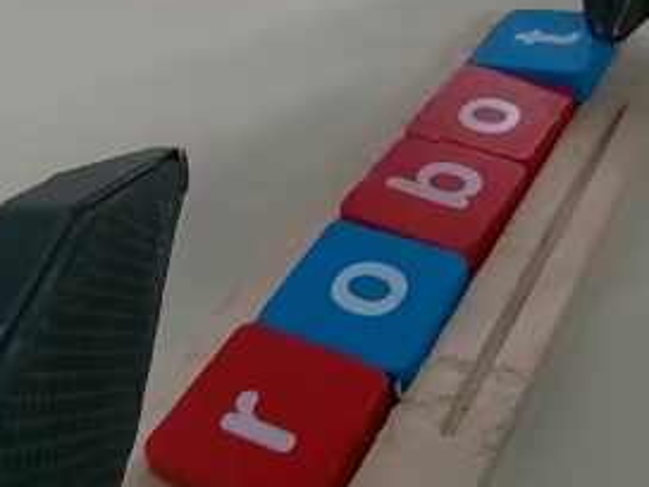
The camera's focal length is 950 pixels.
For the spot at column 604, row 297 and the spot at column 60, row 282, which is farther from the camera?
The spot at column 604, row 297.

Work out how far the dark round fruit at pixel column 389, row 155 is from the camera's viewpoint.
No dark round fruit in this image.

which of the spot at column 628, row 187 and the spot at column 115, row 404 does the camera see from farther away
The spot at column 628, row 187.

